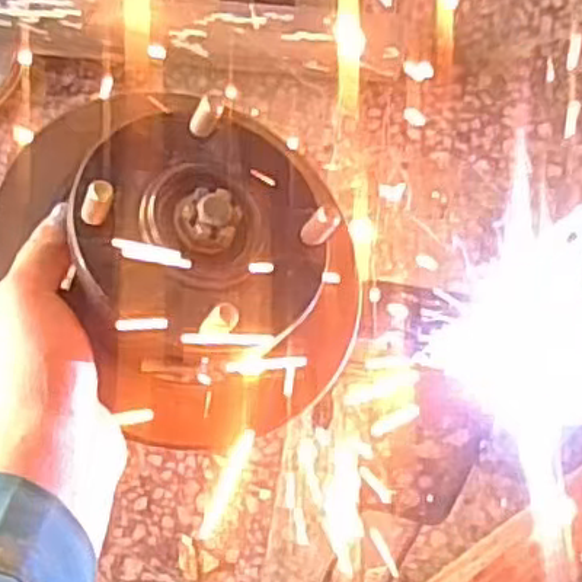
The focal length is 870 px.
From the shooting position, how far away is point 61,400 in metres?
0.368

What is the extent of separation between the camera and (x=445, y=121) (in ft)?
2.332

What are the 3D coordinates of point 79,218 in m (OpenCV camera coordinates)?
(-0.103, -0.035, 0.415)

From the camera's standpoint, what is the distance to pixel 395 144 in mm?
708

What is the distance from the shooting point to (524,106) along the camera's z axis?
0.727 metres

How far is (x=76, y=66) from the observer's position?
0.691m

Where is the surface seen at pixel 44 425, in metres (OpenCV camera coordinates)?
(-0.105, 0.057, 0.355)

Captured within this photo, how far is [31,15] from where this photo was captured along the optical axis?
634 mm

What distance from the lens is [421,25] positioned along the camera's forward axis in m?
0.722

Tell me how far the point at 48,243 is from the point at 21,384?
0.262ft

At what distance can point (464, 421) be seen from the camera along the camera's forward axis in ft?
1.813

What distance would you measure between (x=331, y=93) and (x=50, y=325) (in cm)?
39.8

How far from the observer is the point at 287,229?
0.459 m

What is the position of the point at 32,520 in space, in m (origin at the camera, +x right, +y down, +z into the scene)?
(-0.098, 0.087, 0.316)
